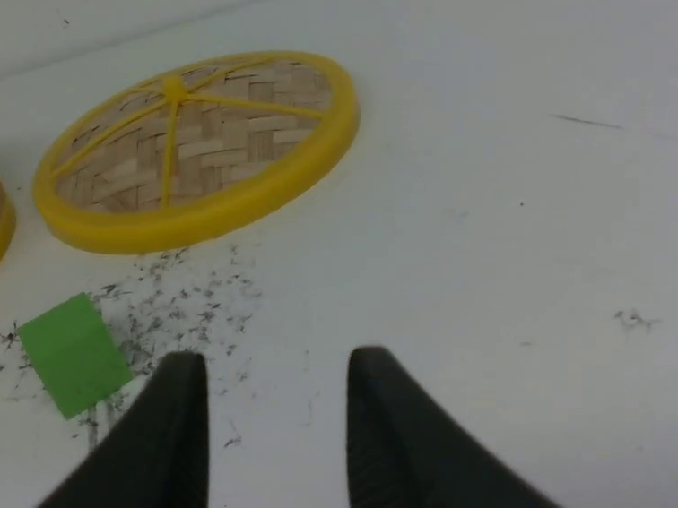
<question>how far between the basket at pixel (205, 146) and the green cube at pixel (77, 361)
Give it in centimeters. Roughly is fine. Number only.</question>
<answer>17</answer>
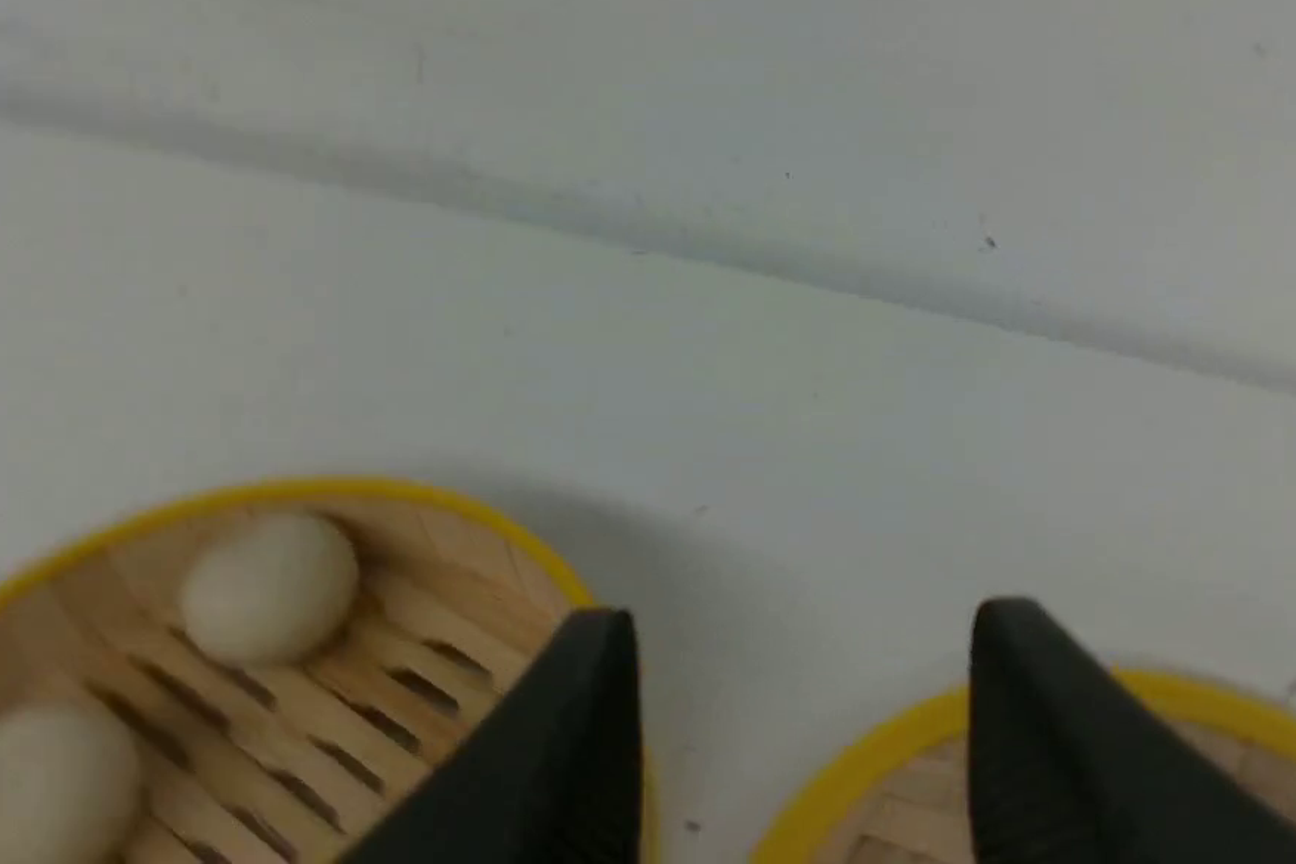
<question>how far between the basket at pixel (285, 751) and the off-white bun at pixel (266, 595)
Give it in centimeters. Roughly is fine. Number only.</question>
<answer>5</answer>
